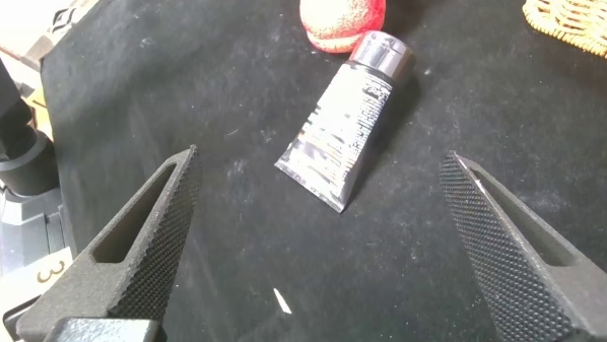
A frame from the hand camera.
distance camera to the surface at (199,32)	43 cm
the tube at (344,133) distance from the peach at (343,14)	10 cm
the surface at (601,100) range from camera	21 cm
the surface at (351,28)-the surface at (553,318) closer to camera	the surface at (553,318)
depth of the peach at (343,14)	26 cm
